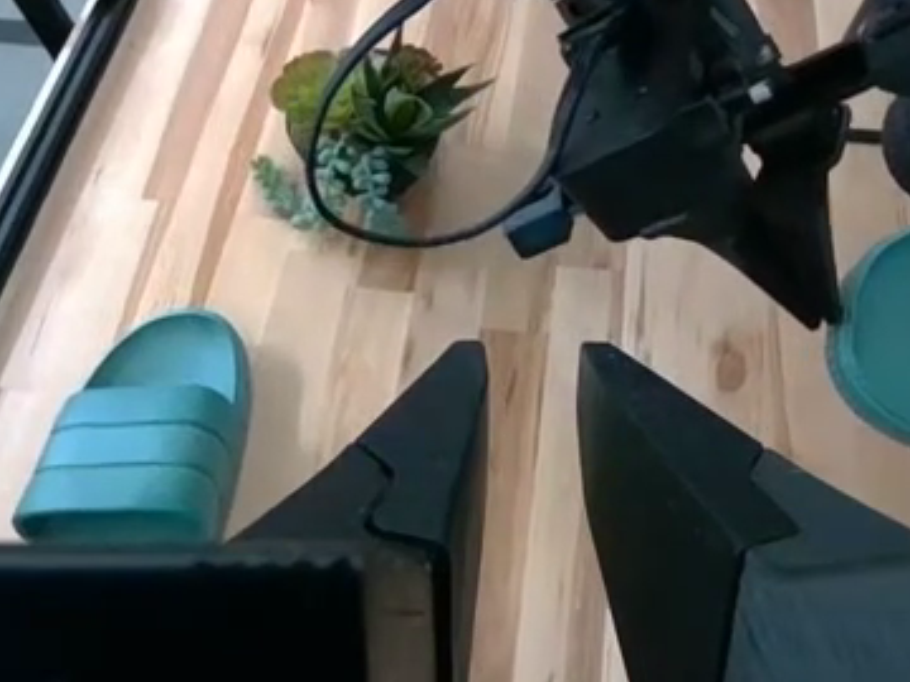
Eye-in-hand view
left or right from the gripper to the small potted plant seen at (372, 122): left
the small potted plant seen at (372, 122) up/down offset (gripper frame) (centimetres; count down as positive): 5
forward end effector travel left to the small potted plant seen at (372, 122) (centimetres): 40
